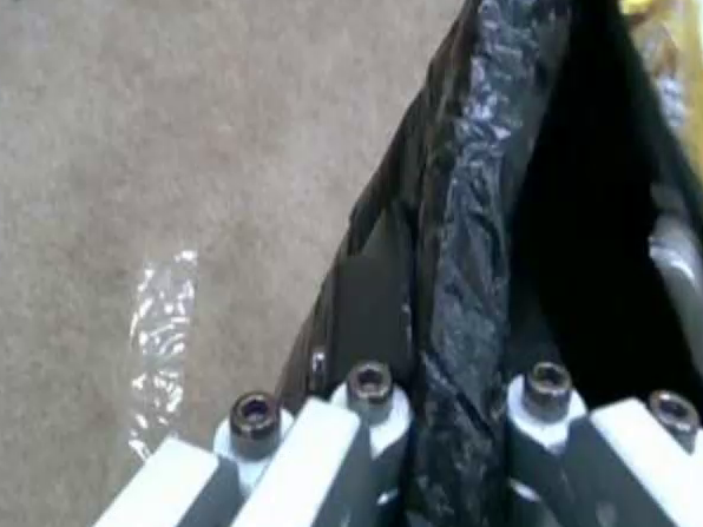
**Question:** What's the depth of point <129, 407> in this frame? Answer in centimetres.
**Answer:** About 41.7 cm.

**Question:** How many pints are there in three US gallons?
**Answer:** There are 24 US pints in three US gallons.

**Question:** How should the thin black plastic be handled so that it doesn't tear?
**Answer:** Grip it gently and pull slowly.

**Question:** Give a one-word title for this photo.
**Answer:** Gripping

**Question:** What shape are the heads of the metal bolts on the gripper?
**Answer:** The bolt heads are round, like short cylinders, with a recessed socket in the top.

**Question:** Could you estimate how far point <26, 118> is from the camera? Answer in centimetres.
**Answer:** About 49.6 cm.

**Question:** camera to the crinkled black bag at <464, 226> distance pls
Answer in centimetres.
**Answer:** About 10.1 cm.

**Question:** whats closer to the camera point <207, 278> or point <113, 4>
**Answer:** Point <207, 278>.

